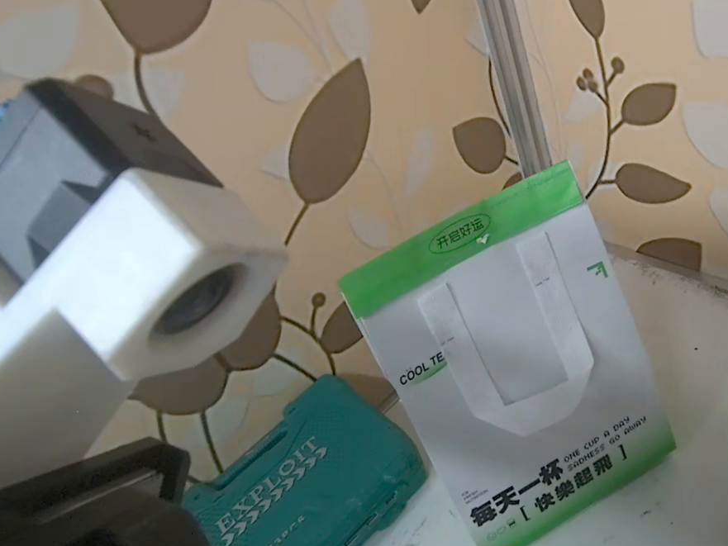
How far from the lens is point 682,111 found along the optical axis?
53.0 cm

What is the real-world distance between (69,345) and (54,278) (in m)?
0.018

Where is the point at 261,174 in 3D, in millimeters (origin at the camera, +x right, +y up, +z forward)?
(-96, 94, 612)

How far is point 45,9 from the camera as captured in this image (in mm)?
498

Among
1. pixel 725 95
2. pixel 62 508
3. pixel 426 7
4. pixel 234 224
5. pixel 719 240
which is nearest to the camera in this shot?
pixel 234 224

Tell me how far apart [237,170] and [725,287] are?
55.6cm

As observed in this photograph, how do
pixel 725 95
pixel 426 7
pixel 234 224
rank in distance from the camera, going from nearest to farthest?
pixel 234 224
pixel 725 95
pixel 426 7

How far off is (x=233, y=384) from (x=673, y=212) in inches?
21.41

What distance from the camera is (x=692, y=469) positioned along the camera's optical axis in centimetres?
44.9

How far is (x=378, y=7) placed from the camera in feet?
2.045

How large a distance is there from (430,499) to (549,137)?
1.499 ft

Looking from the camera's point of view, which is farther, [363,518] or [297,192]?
[297,192]

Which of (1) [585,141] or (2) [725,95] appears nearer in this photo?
(2) [725,95]

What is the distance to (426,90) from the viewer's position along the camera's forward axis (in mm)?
679

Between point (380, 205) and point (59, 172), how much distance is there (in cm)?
58.1

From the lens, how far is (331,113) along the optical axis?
0.630 m

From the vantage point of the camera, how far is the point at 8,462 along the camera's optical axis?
148 mm

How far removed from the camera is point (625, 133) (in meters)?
0.607

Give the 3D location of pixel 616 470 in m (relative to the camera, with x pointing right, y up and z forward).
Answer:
(0.228, -0.167, 0.460)

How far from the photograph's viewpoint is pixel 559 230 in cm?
41.1

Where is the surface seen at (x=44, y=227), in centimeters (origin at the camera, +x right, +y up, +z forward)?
(-5.9, 0.8, 12.4)

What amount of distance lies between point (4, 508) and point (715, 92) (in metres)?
0.587
